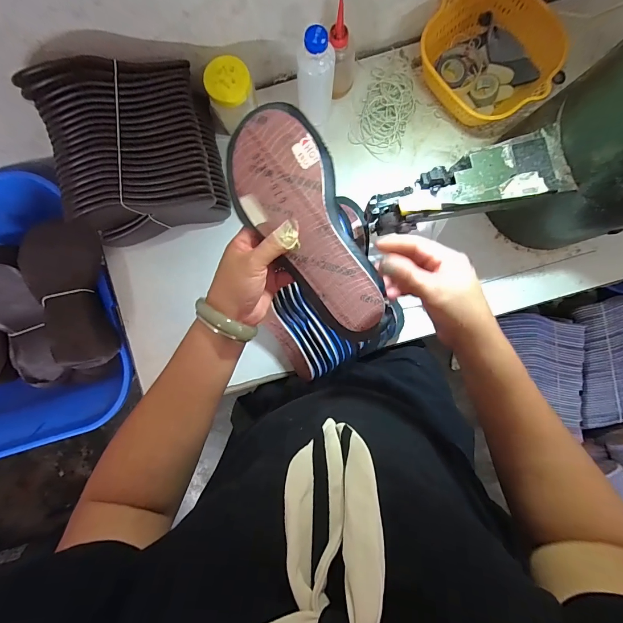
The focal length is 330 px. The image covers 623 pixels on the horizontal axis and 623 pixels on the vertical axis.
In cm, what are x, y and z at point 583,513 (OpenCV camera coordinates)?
(23.2, 17.2, 28.5)

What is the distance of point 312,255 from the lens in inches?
13.69

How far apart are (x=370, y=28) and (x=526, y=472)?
2.247ft

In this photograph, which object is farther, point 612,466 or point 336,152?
point 612,466

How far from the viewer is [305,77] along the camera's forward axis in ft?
1.677

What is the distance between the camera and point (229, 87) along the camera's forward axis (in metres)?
0.514

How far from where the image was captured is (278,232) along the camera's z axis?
0.326m

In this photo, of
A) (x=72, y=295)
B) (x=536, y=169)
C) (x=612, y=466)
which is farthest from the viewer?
(x=612, y=466)

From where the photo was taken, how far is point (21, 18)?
406 millimetres

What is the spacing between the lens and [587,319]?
1129mm

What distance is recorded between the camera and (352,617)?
0.491ft

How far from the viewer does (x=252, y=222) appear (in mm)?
342

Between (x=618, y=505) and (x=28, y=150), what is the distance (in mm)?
978

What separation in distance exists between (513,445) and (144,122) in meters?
0.619

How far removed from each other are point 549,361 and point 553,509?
929 millimetres

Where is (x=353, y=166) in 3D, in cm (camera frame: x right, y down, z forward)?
(7.7, -26.6, 61.1)

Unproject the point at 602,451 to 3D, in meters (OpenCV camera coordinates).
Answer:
(0.938, 0.452, 1.076)

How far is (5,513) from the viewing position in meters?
1.381

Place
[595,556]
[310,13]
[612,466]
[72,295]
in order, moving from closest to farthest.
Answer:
1. [595,556]
2. [310,13]
3. [72,295]
4. [612,466]

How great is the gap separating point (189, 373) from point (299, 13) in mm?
543

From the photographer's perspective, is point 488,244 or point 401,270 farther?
point 488,244

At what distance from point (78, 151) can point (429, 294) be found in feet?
1.695
